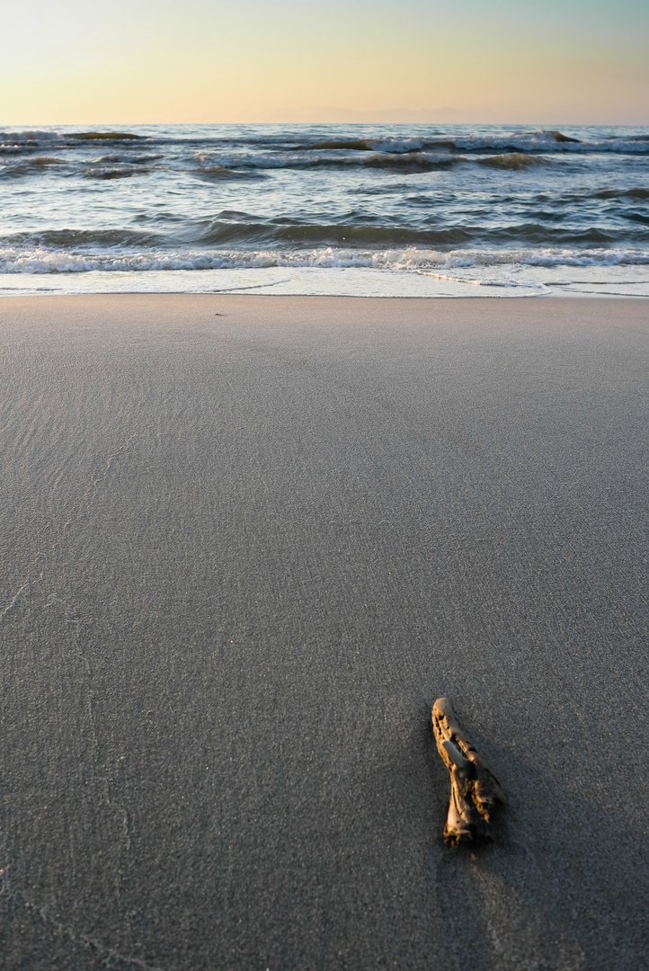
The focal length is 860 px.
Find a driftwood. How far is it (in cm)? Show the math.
Position in the image: (464, 779)
Opposite edges: (444, 699), (479, 840)
Size in the image = √((479 − 444)² + (840 − 699)²) = 145 px
Real size ≈ 22.0 cm
Depth = focal length × real size / size in the image = 860 × 22.0 / 145 = 130.5 cm
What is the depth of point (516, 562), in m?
1.795
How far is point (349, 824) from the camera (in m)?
1.282
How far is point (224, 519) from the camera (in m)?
1.916
